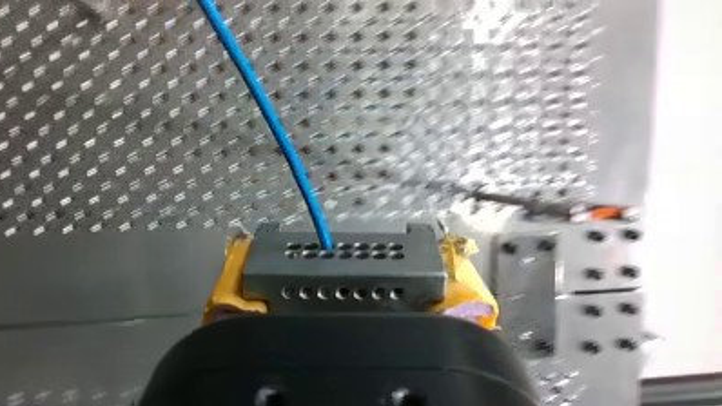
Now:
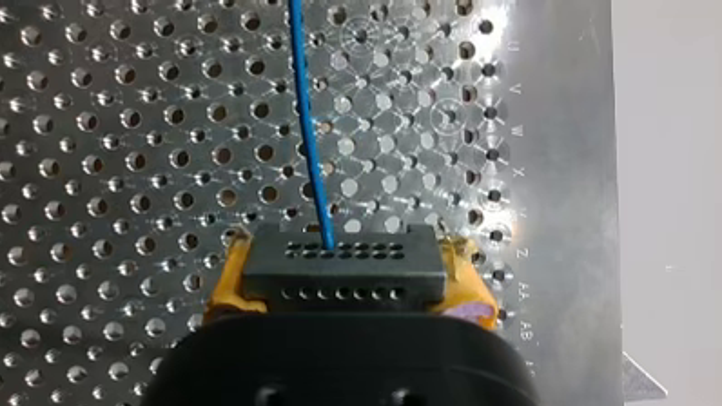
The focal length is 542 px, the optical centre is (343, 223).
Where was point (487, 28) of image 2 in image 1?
out of view
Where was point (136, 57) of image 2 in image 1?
out of view
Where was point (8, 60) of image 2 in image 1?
out of view
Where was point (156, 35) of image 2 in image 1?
out of view
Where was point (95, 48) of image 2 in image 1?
out of view
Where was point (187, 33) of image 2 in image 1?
out of view
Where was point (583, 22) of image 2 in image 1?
out of view
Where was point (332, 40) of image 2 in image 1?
out of view
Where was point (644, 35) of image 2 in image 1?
out of view
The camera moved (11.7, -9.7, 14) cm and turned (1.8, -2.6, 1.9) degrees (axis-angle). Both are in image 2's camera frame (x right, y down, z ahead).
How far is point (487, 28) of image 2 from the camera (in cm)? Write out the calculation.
In image 1: out of view, so can't triangulate
Estimated depth ≈ 25.8 cm
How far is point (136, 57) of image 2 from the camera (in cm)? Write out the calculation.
In image 1: out of view, so can't triangulate
Estimated depth ≈ 25.1 cm
